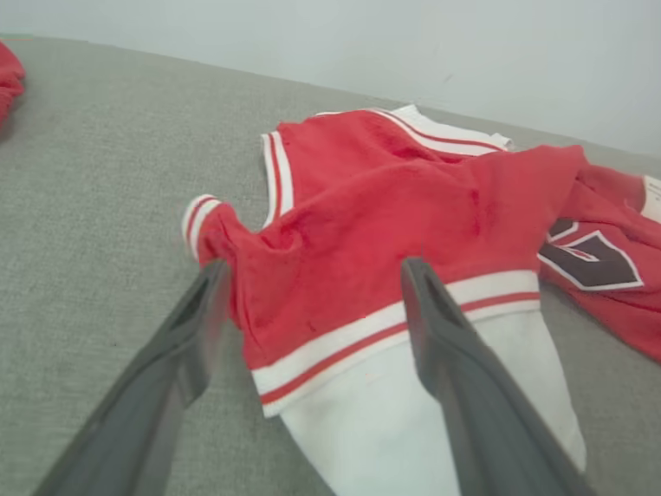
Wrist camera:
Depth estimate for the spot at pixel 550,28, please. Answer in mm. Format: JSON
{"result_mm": 630}
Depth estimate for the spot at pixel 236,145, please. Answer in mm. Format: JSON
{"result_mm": 303}
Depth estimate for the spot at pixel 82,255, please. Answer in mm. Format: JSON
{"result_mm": 201}
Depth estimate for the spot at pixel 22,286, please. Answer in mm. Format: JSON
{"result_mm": 182}
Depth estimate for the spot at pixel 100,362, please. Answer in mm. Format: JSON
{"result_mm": 168}
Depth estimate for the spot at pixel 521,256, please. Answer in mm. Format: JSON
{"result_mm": 207}
